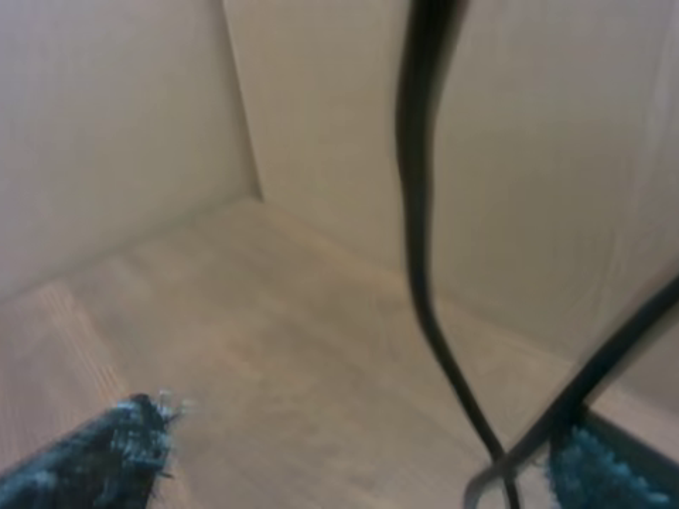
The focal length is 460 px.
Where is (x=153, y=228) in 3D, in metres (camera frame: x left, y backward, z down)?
(0.358, -0.903, -0.051)

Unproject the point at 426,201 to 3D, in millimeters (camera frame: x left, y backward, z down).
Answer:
(-111, -576, -67)

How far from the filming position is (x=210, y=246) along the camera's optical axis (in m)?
0.826

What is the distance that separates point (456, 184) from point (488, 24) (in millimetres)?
171

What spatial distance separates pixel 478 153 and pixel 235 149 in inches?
23.69

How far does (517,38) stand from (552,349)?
33.0 cm

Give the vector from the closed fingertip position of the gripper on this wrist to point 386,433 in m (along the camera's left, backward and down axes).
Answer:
(-0.043, -0.358, 0.143)

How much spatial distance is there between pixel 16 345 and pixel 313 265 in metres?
0.433

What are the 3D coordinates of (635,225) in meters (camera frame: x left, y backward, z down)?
(-0.258, -0.384, -0.025)

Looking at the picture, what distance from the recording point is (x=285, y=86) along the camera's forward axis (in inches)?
28.25

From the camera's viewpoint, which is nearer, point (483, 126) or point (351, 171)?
point (483, 126)

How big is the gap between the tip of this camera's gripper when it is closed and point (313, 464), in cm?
38.1

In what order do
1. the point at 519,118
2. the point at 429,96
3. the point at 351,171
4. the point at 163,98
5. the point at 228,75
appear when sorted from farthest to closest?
the point at 228,75 → the point at 163,98 → the point at 351,171 → the point at 429,96 → the point at 519,118

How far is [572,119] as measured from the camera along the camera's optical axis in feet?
1.276

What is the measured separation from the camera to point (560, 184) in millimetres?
423

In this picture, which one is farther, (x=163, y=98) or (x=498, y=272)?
(x=163, y=98)

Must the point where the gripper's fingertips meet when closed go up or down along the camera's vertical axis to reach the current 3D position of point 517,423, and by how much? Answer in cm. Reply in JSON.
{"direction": "down", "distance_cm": 13.0}

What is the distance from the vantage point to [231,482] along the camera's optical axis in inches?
17.11

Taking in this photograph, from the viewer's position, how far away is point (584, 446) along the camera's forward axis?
7.4 cm

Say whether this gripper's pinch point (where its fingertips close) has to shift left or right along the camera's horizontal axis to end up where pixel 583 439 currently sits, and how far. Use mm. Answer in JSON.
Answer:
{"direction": "right", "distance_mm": 36}

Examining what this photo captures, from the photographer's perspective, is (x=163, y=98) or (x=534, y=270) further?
(x=163, y=98)

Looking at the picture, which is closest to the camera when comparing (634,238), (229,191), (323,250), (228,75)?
(634,238)

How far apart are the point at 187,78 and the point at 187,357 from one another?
52.2cm

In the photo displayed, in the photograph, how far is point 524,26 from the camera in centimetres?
38.8

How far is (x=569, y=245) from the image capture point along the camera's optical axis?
442mm

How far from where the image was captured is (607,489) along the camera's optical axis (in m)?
0.068

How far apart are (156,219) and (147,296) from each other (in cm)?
23.2
